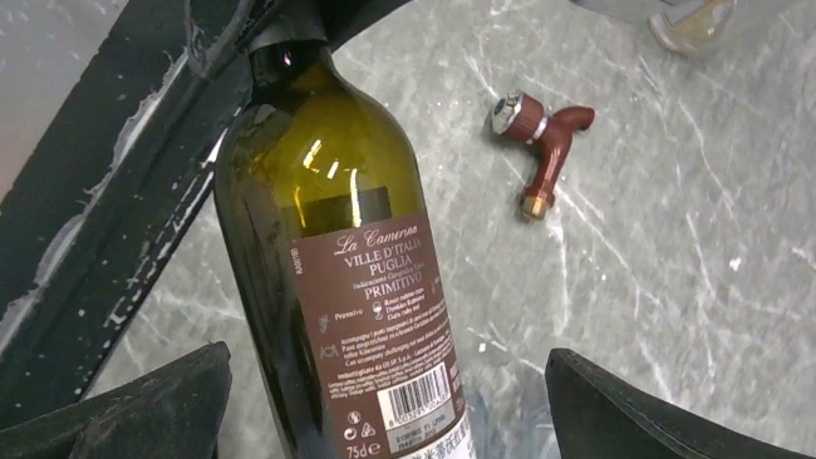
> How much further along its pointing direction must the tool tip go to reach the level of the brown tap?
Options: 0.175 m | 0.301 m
0.301 m
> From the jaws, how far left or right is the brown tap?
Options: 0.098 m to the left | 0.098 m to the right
0.098 m to the right
